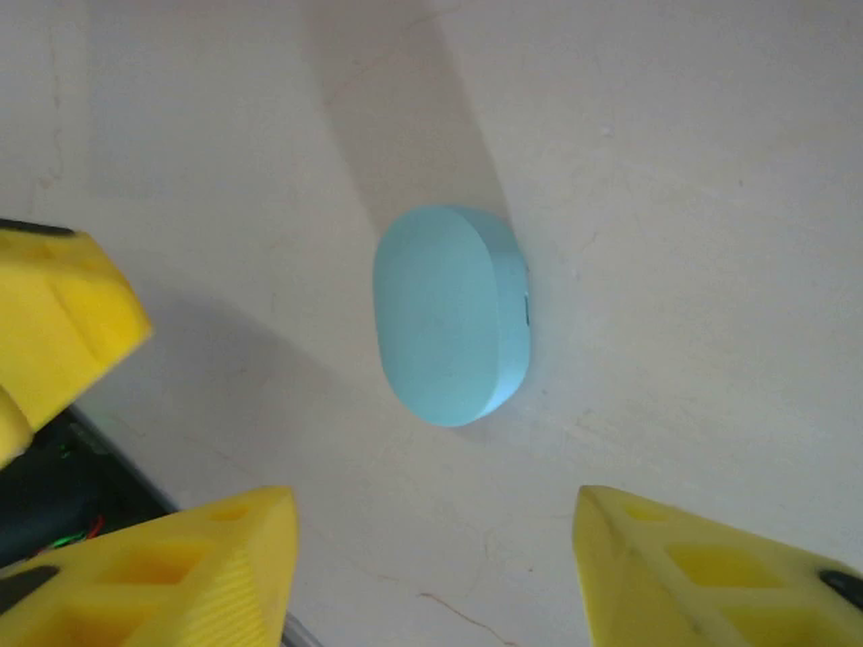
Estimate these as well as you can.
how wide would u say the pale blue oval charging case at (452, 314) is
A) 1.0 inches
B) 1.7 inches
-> B
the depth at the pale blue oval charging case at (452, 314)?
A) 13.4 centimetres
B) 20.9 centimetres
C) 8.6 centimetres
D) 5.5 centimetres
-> A
